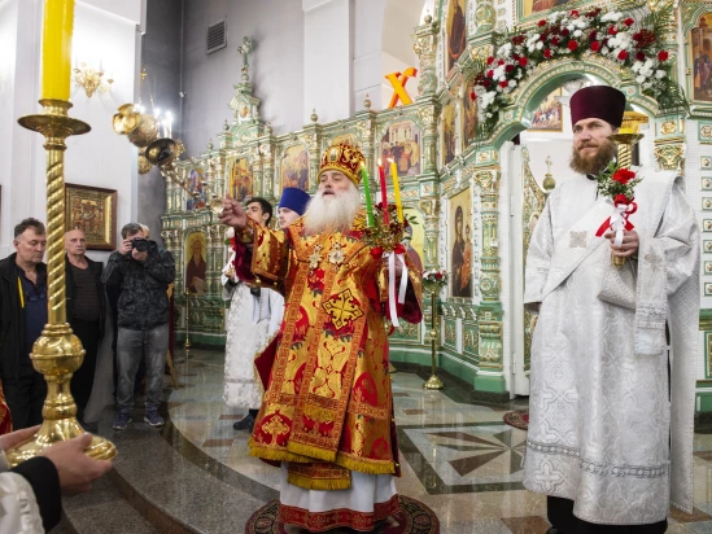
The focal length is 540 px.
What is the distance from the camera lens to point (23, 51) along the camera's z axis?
6.48 m

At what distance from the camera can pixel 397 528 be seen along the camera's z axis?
9.74 ft

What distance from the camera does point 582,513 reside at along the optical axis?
2.22 m

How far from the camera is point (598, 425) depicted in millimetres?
2265

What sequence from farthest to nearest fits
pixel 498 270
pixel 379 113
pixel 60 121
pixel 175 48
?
pixel 175 48, pixel 379 113, pixel 498 270, pixel 60 121

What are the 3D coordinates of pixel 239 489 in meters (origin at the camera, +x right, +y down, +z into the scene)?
(-0.79, 1.50, 3.63)

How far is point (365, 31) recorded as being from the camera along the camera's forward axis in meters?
10.9

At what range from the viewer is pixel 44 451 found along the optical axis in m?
1.13

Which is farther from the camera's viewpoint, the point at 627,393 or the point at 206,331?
the point at 206,331

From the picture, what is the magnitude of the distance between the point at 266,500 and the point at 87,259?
3.37 m

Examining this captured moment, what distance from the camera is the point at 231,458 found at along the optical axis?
14.2 feet

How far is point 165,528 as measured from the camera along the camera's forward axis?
3.22 metres

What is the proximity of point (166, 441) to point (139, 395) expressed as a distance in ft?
7.52

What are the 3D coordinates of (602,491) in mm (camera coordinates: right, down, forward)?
(1016, 928, 2215)

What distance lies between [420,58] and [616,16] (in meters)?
4.15

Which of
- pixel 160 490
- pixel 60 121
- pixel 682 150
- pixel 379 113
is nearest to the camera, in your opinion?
pixel 60 121

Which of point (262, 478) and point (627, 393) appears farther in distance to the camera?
point (262, 478)

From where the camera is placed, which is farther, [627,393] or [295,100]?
[295,100]

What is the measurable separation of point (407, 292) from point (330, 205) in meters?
0.68

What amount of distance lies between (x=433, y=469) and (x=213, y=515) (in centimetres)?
173

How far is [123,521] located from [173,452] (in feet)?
3.17

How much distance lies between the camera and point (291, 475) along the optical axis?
2822mm

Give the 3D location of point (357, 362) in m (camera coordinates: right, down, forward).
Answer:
(0.01, 0.50, 2.83)
